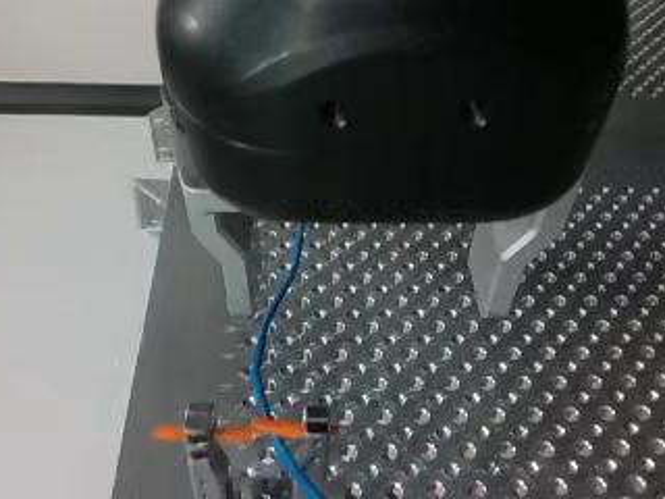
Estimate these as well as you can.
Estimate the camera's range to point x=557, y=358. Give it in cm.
36.3 cm
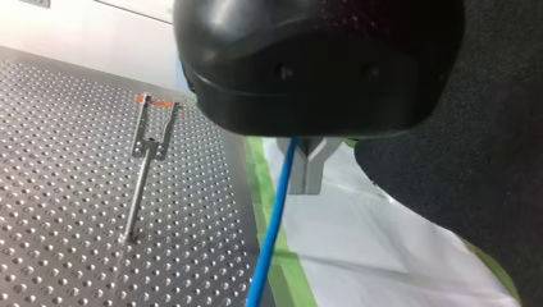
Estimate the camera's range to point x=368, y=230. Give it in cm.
63.4 cm
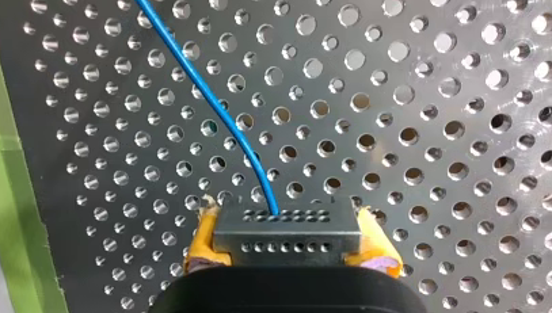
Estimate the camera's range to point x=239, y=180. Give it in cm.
22.4 cm
